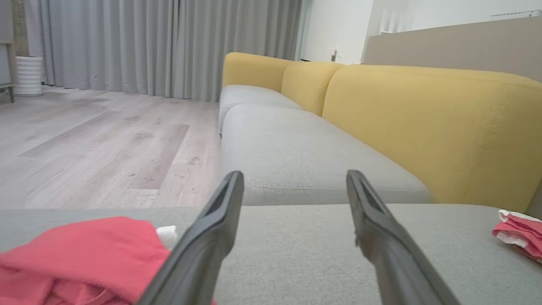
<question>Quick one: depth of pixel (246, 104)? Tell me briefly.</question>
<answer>About 1.5 metres from the camera.</answer>
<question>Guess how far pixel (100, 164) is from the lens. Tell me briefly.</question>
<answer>Somewhere near 1.4 metres.</answer>
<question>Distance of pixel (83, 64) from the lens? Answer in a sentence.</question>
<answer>That's 3.3 metres.</answer>
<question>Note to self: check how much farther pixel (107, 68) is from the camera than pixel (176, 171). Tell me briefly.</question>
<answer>Roughly 1.9 metres.</answer>
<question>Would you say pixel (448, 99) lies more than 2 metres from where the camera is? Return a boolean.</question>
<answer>false</answer>
